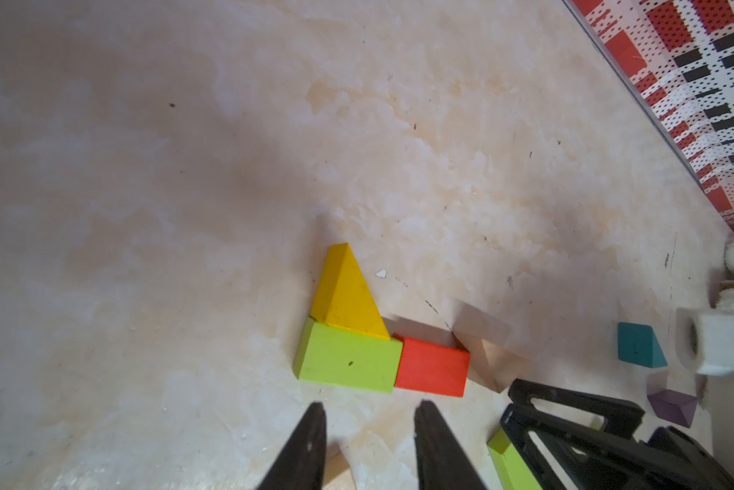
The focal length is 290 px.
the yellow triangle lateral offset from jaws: 0.4 inches to the left
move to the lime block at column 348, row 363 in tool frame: 0.5 inches to the left, then 1.5 inches down, then 2.3 inches forward
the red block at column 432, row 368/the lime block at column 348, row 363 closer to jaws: the lime block
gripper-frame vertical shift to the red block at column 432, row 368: 2.4 inches down
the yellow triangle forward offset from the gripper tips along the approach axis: 2.5 inches
